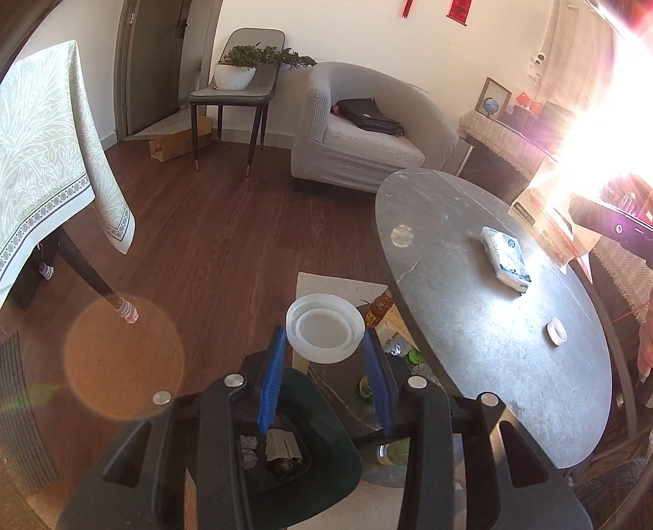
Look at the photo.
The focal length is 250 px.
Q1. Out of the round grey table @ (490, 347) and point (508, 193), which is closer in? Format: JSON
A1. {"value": "round grey table @ (490, 347)"}

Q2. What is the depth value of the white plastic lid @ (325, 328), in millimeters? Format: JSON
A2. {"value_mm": 126}

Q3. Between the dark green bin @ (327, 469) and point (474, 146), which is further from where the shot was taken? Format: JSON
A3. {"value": "point (474, 146)"}

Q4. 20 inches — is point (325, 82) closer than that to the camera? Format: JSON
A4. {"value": false}

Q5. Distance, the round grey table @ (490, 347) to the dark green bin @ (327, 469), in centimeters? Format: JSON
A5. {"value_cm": 42.9}

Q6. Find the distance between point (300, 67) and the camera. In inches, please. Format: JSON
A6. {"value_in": 43.2}

